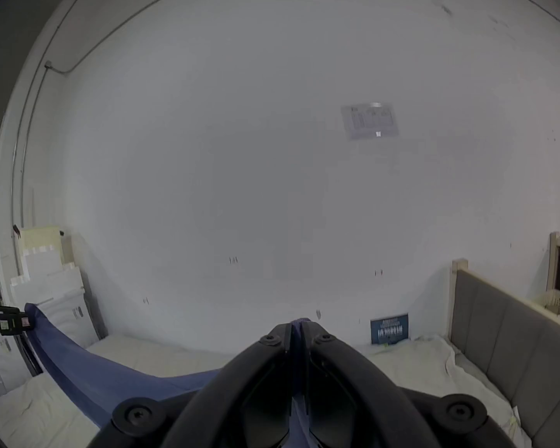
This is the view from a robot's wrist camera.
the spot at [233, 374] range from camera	2.4in.
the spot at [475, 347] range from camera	17.0in.
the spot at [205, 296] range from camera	38.9in.
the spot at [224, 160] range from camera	37.0in.
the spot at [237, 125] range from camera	36.3in.
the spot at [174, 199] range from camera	39.3in.
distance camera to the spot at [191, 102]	37.8in.
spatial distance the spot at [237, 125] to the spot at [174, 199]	18.1in.
